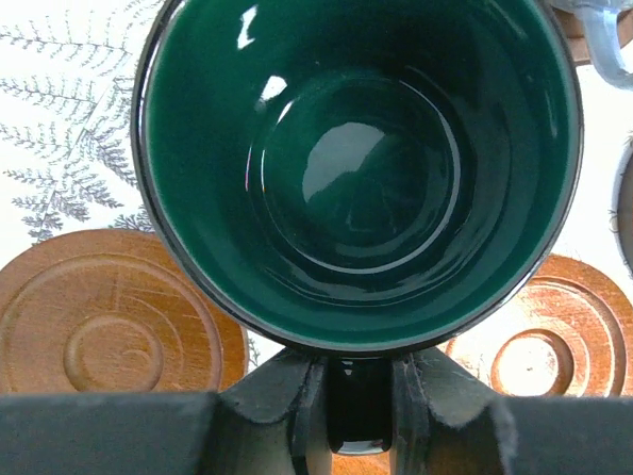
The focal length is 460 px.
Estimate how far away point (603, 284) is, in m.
0.21
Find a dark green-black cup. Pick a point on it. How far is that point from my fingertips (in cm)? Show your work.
Where the fingertips would meet: at (367, 318), depth ≈ 14.9 cm
Dark green-black cup: at (357, 127), depth ≈ 13.2 cm
Ahead = object depth - fingertip depth = 13.2 - 14.9 = -1.7 cm
Right of the fingertips ≈ -0.3 cm
Down from the fingertips ≈ -5.7 cm
Distance = √(ahead² + right² + down²) = √((-1.7)² + (-0.3)² + (-5.7)²) = 6.0 cm
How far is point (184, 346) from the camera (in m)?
0.19
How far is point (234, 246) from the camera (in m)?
0.11
